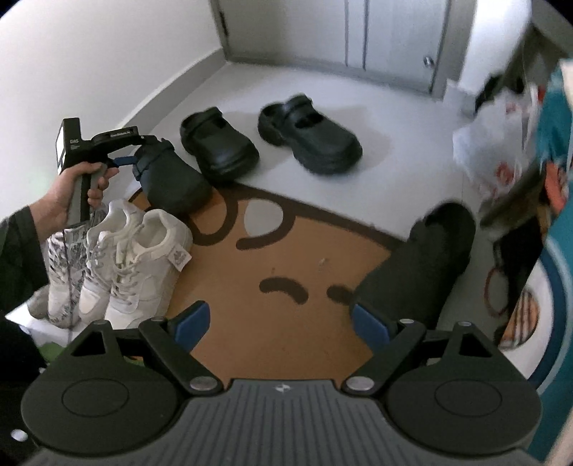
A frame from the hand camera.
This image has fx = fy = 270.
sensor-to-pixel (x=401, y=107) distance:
58.4 cm
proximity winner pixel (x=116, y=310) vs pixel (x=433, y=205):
pixel (x=116, y=310)
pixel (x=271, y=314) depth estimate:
38.6 cm
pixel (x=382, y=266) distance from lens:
35.1 cm
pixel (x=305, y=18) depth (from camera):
55.7 cm
